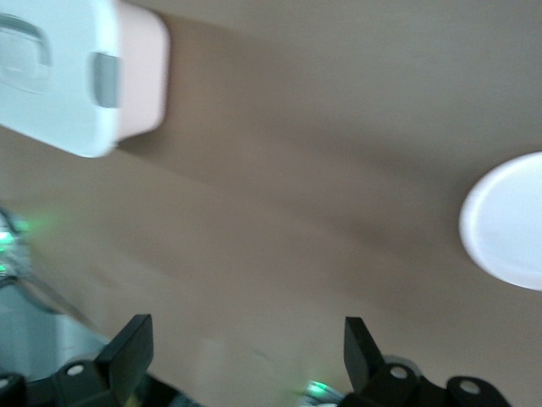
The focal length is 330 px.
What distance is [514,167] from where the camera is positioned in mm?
407

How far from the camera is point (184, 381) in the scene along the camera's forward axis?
0.819 m

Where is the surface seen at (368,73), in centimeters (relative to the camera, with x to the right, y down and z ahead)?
(13.0, -17.8, 44.3)

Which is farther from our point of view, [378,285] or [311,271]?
[311,271]

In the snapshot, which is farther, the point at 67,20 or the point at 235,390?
the point at 235,390

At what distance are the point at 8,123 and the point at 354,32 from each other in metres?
0.560

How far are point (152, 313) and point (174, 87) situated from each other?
522 mm

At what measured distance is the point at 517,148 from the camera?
0.405 metres

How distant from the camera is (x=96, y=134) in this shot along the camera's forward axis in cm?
47.2

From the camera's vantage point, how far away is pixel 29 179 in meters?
0.796

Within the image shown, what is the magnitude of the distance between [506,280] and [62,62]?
0.683 meters

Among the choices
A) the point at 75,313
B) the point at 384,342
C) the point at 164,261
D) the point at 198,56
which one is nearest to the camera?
the point at 198,56

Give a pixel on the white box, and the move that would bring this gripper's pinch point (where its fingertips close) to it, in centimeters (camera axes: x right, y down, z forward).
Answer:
(59,76), offset (-29.1, -24.1, 29.4)

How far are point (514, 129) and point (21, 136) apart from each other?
37.60 inches

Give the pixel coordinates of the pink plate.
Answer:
(509, 220)

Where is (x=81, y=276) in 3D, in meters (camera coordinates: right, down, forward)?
(-0.497, 0.187, 0.843)

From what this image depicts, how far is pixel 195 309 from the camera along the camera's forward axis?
71.8 centimetres

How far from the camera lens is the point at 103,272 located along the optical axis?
80.2 cm

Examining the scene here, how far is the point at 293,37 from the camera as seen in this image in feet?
1.524
